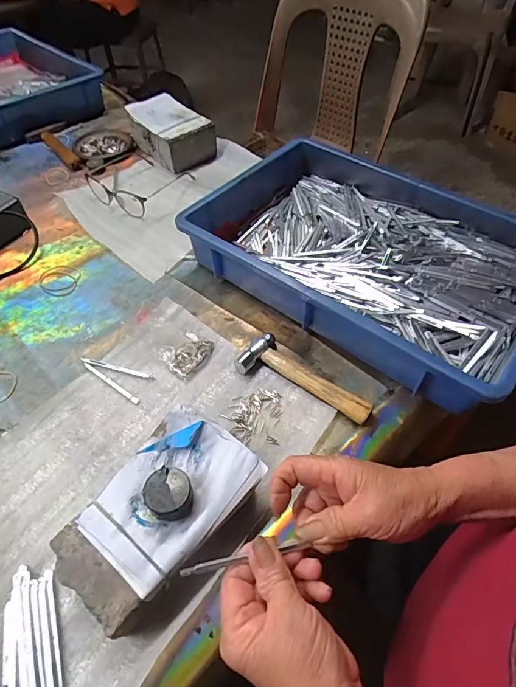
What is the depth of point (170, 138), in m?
0.732
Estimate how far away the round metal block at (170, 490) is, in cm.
33.9
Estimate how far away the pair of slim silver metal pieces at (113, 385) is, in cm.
47.9
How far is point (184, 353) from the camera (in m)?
0.477
